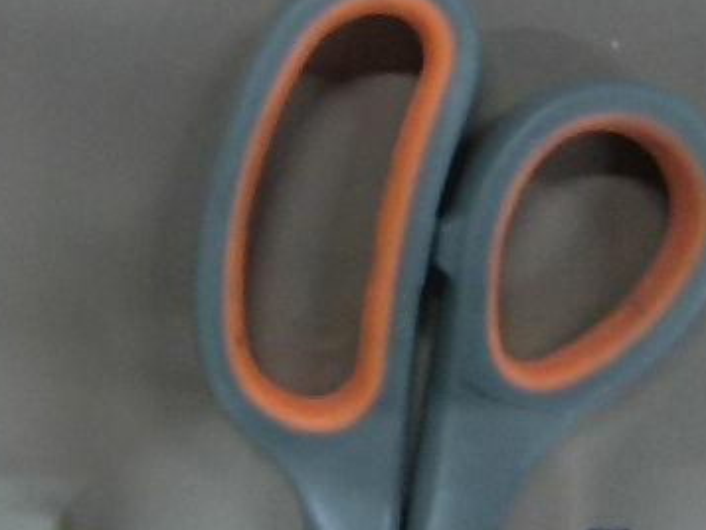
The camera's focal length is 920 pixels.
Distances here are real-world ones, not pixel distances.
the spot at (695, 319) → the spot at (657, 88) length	3.7 centimeters.
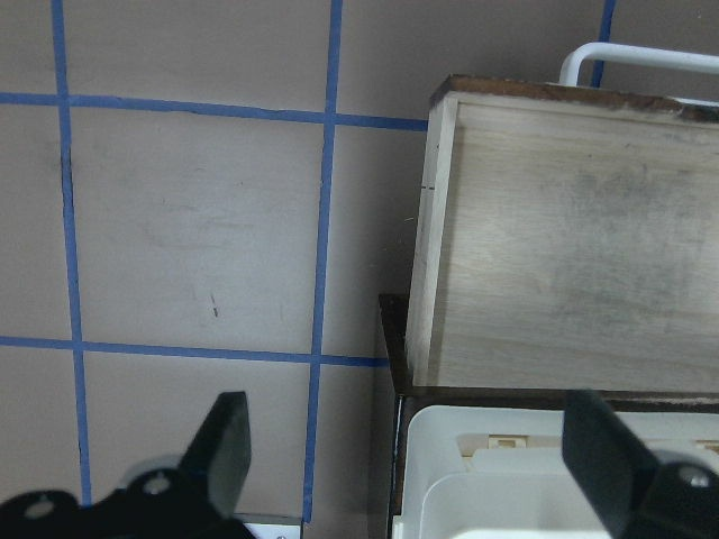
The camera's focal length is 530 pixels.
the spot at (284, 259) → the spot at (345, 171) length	10.4 centimeters.
